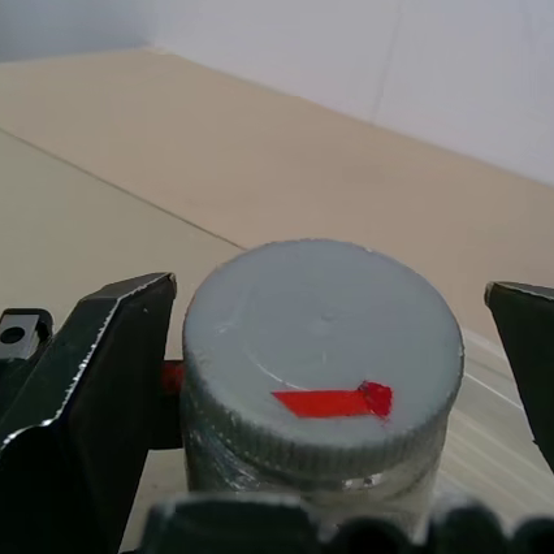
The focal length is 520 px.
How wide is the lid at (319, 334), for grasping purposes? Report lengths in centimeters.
4.3 centimeters wide.
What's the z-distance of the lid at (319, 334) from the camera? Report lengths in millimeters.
74 millimeters or so.
